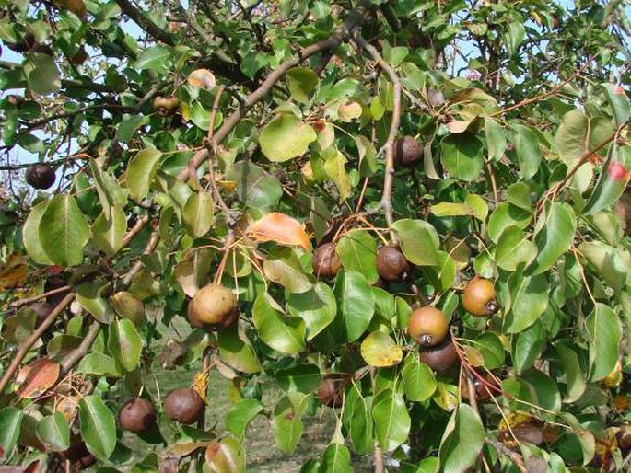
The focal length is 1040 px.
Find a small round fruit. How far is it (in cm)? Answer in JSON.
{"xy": [213, 307], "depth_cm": 78.8}
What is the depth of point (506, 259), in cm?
83.0
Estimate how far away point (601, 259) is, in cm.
81.4
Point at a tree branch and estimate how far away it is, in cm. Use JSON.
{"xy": [391, 132], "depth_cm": 92.9}
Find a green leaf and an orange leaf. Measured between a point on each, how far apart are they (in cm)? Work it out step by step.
Green leaf: at (602, 340), depth ≈ 83.1 cm
Orange leaf: at (279, 230), depth ≈ 79.4 cm
Offset across the image ≈ 27.0 cm
Depth offset = 83.1 − 79.4 = 3.7 cm
Total distance = √(offset across the image² + depth offset²) = √(27.0² + 3.7²) = 27.3 cm
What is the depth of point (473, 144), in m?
0.981
